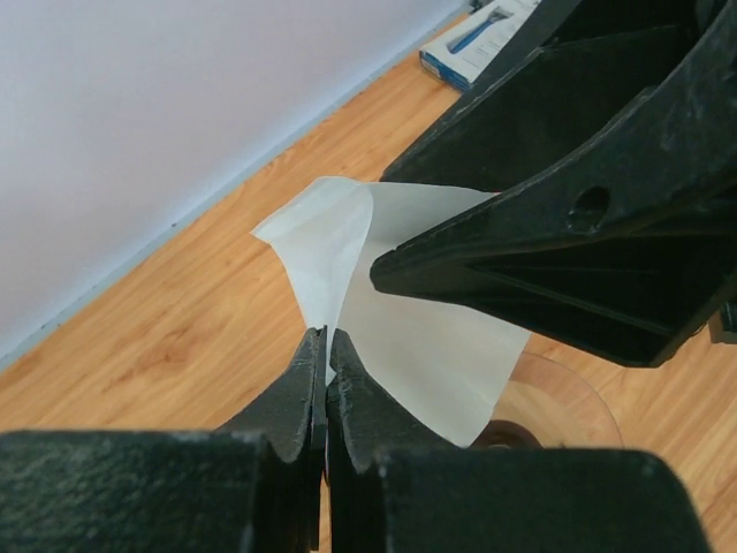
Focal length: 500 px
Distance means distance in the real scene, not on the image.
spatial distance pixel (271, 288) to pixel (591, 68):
0.53 m
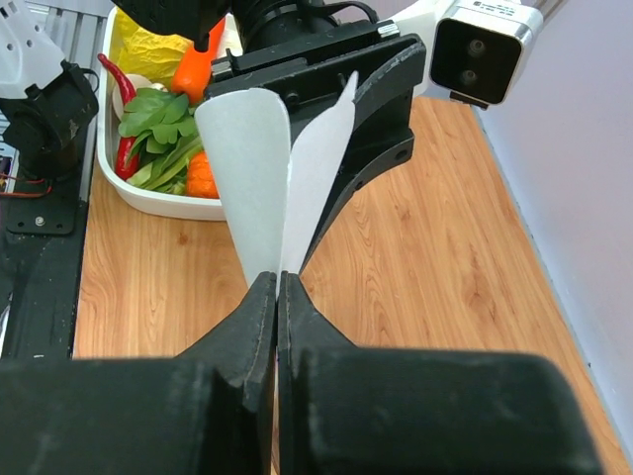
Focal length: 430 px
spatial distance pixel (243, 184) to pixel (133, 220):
0.40 m
